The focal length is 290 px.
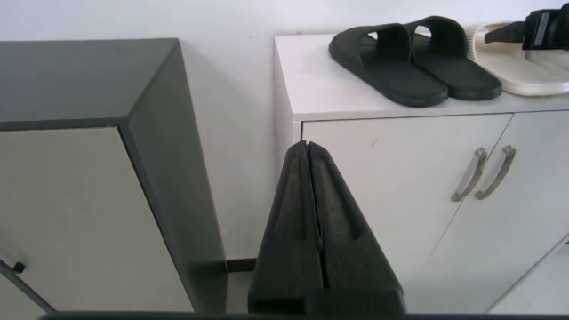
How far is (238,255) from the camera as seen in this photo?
87.9 cm

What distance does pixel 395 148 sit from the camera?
319 mm

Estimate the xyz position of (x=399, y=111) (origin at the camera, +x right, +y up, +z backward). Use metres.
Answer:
(0.116, 0.053, -0.290)

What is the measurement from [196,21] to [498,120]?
1.427ft

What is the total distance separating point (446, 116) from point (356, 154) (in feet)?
0.322

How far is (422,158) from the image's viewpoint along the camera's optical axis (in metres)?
0.332

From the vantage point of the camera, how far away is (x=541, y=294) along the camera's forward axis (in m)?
0.840

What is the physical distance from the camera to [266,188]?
702 millimetres

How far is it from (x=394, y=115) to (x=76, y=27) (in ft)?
1.599

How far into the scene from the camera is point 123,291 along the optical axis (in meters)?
0.473

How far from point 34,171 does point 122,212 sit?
9.7 cm

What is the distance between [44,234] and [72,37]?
0.305m

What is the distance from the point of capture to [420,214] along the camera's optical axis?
40.2cm

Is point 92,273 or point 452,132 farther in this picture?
point 92,273

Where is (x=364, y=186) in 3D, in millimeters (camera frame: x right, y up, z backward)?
(98, -27, -354)

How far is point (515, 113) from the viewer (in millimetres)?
303

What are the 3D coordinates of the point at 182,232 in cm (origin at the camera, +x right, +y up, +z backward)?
(-15.8, -10.6, -45.2)

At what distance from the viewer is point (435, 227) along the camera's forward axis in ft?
1.395

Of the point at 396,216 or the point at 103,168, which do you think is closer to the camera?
the point at 103,168

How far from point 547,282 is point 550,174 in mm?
745

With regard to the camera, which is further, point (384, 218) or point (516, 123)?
point (384, 218)
